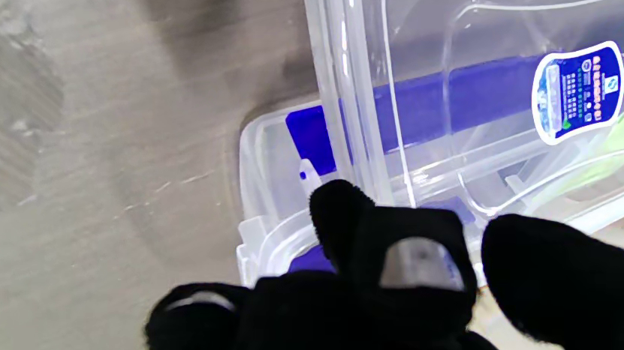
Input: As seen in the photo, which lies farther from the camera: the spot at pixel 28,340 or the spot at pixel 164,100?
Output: The spot at pixel 28,340
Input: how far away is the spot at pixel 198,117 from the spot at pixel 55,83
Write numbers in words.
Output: Five centimetres
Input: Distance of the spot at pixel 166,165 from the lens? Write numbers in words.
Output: Nineteen centimetres
